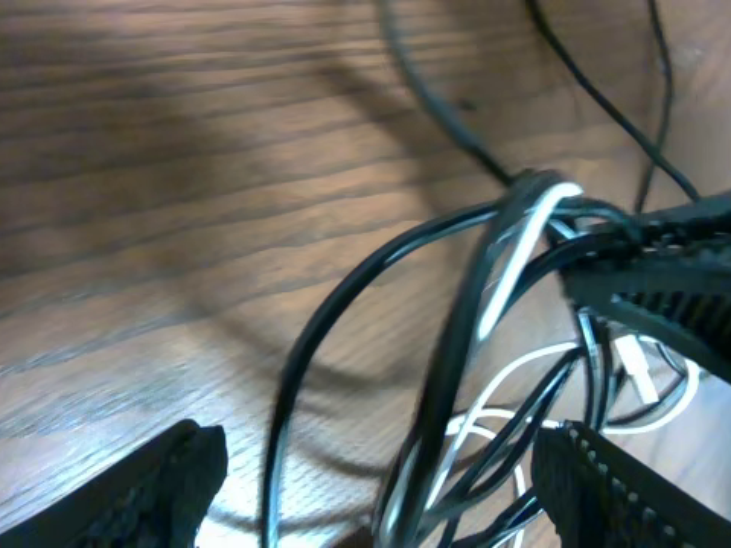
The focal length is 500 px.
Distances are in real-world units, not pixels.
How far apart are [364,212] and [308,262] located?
0.104ft

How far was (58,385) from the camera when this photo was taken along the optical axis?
13.3 cm

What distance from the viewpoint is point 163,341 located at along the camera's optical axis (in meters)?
0.149

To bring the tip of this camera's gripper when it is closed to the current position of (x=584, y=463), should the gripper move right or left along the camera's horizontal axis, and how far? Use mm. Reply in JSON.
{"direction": "right", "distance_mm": 34}

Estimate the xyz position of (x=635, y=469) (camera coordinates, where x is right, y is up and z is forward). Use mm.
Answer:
(40, -29, 71)

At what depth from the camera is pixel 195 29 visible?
0.513 ft

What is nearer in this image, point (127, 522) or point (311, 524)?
point (127, 522)

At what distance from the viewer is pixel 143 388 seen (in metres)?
0.145

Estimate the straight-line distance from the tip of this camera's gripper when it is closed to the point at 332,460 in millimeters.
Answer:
94

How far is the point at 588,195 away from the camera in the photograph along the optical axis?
11.32 inches

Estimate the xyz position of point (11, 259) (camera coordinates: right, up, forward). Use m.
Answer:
(-0.090, 0.004, 0.128)

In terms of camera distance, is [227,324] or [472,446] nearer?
[227,324]

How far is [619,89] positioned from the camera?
31.2 centimetres

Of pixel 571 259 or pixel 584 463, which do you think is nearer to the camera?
pixel 584 463

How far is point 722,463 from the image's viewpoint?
40.0 centimetres

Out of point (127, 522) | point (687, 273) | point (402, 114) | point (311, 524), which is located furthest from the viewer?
point (402, 114)

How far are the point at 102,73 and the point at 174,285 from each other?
63mm

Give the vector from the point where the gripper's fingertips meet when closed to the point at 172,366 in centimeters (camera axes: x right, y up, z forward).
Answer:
(-6.0, 0.6, 5.5)

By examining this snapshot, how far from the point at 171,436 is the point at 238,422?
0.079 m

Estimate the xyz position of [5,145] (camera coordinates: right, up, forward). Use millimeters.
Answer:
(-91, 33, 127)

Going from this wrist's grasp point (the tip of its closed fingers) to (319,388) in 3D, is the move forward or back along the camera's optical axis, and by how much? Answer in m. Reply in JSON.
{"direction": "forward", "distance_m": 0.084}

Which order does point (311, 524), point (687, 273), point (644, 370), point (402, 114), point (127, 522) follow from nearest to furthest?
point (127, 522) < point (687, 273) < point (311, 524) < point (402, 114) < point (644, 370)

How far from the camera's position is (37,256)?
0.429 ft

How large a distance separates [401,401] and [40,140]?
0.490 feet

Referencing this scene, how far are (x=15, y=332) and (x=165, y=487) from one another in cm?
7.7

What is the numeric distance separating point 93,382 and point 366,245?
0.102m

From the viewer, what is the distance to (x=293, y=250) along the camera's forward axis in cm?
17.4
